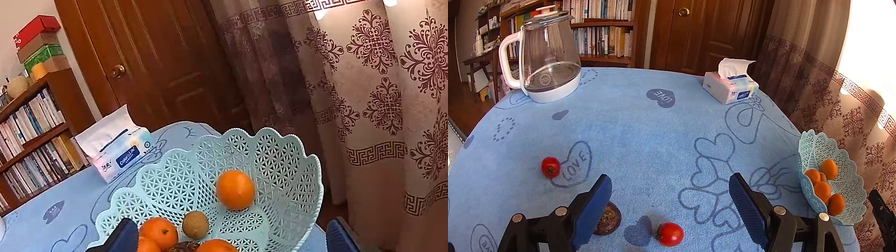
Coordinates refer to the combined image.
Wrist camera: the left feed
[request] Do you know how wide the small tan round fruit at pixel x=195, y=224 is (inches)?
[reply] Approx. 1in
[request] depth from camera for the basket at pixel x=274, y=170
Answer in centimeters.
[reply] Approx. 25cm
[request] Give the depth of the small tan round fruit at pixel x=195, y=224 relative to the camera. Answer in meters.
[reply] Approx. 0.23m
